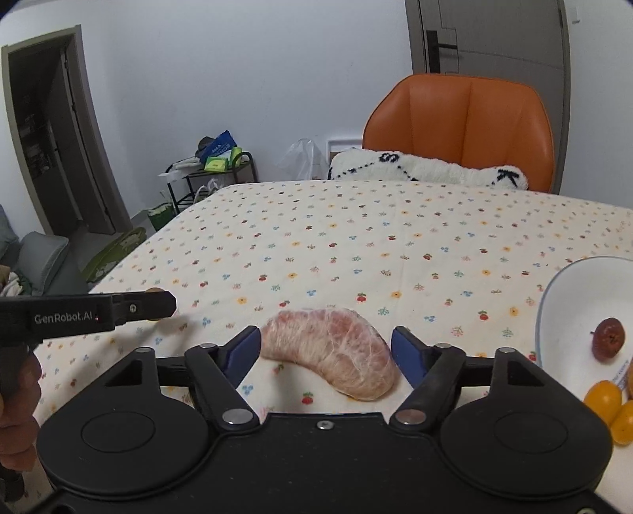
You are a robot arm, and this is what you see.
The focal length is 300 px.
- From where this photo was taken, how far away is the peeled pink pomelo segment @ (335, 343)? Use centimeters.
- About 16.6 cm
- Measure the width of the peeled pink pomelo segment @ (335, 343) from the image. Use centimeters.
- About 4.3 cm
